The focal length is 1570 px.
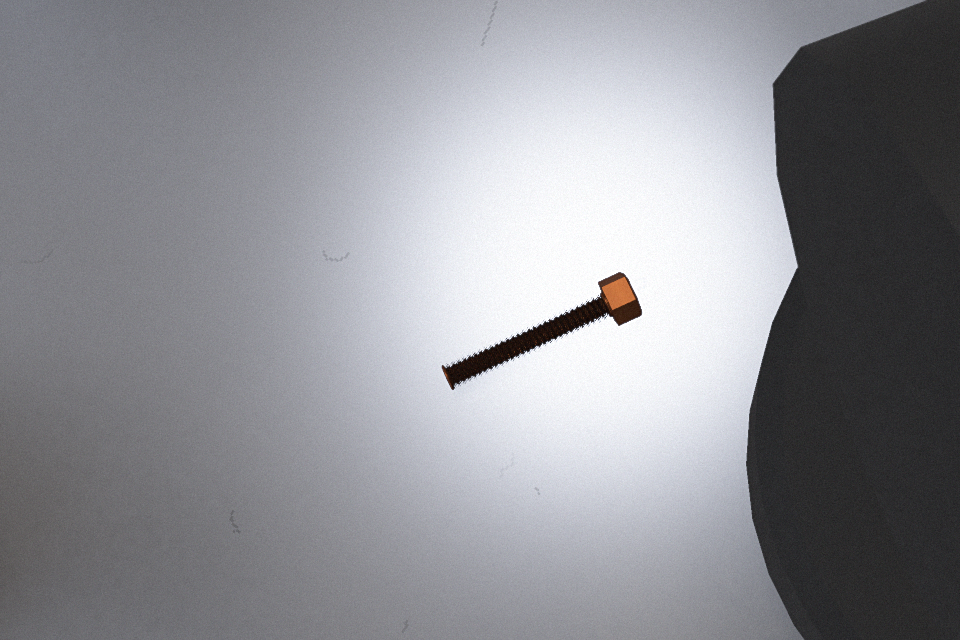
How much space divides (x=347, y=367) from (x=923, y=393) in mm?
151

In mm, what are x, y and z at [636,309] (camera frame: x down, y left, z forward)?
(-2, -27, 275)

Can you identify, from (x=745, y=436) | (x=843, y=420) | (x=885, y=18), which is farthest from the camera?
(x=745, y=436)

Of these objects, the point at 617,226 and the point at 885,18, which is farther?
the point at 617,226

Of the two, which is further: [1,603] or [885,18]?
[1,603]

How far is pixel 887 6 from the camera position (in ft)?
0.95

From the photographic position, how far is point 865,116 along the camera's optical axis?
132 mm

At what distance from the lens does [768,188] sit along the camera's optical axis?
0.929 ft

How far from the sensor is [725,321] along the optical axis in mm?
278

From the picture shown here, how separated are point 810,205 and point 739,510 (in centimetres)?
11.2

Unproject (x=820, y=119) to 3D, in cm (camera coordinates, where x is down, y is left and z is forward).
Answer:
(-1.9, -3.2, 14.9)

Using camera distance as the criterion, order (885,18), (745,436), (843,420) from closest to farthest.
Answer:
(885,18)
(843,420)
(745,436)

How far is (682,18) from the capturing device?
0.29 meters

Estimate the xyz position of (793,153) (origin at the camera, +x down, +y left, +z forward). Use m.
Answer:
(-0.018, -0.033, 0.167)

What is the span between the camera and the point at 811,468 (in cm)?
23.6

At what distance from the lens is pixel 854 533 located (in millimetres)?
233

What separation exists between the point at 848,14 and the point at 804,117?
143mm

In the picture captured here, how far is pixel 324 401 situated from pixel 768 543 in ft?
0.28

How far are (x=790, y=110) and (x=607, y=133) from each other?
0.13 m

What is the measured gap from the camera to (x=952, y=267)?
123 mm

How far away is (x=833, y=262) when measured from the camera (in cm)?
16.7

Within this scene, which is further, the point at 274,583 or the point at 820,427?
the point at 274,583
